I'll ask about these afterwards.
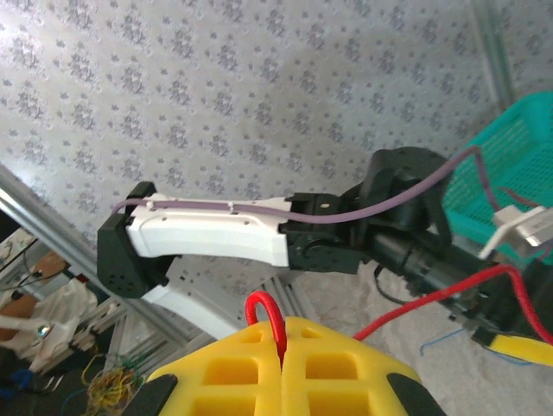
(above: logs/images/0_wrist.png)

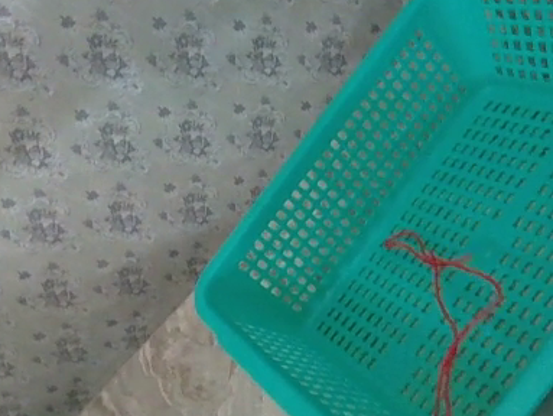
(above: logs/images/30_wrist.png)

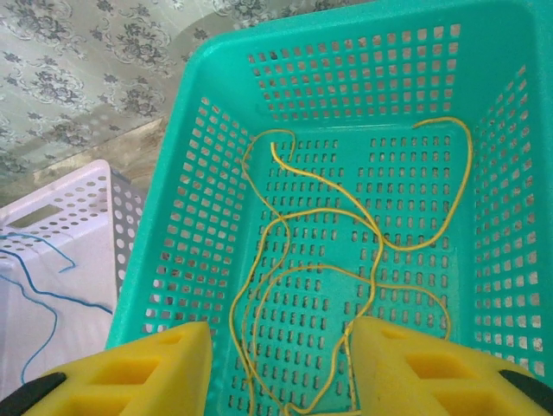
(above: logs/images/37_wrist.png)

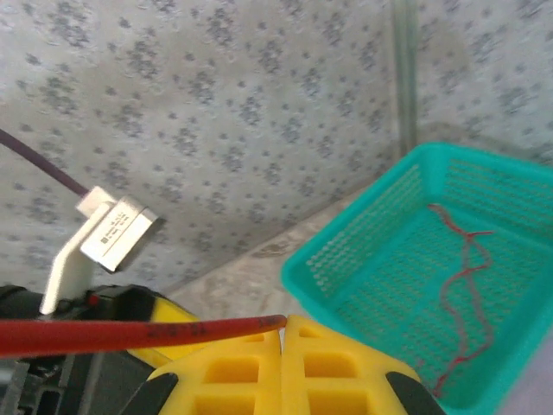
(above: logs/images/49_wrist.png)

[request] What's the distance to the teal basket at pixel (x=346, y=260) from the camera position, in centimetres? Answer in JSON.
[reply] {"answer_cm": 50.5}
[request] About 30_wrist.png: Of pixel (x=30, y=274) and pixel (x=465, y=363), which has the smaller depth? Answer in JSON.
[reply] {"answer": "pixel (x=465, y=363)"}
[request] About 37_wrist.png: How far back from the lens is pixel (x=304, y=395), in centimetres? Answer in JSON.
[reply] {"answer_cm": 26.8}
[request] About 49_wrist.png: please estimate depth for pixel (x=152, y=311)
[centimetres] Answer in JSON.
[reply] {"answer_cm": 25.4}
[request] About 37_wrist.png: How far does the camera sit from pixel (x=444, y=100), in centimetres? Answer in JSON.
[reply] {"answer_cm": 27.8}
